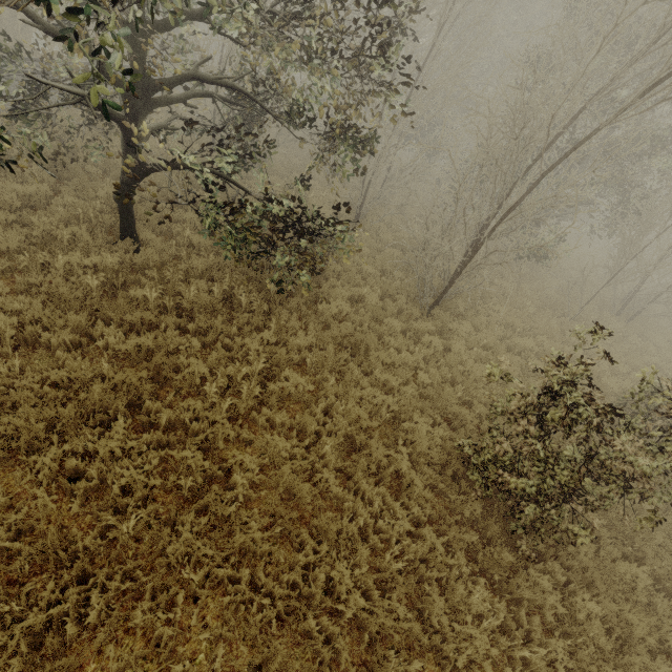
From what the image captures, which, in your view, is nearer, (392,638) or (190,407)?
(392,638)

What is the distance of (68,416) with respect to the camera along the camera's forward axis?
446 centimetres

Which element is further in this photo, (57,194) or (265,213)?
(57,194)

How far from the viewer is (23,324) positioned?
5832mm

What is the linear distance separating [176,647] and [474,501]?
4.42 m

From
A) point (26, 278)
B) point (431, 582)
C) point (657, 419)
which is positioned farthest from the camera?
point (657, 419)

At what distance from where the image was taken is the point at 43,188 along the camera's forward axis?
321 inches

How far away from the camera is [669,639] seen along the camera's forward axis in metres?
4.85

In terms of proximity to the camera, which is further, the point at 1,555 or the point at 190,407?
the point at 190,407

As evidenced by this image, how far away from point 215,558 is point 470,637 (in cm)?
352

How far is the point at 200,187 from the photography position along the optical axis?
39.0 ft

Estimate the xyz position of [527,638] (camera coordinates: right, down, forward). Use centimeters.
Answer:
(264, 418, 463)

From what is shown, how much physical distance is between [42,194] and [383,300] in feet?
30.1

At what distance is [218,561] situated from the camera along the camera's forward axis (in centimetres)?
409

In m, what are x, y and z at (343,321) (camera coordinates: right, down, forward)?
(0.19, -0.35, 8.27)

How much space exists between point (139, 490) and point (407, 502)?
387cm

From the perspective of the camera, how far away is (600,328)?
4273mm

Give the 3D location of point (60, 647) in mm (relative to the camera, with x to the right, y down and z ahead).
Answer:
(-2663, 3008, 3246)

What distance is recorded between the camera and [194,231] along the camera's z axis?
9.14 meters

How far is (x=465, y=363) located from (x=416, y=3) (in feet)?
24.3

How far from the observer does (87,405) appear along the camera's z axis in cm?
496

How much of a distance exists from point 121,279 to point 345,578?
6.50 m

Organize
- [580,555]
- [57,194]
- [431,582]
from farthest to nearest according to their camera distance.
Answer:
1. [57,194]
2. [580,555]
3. [431,582]
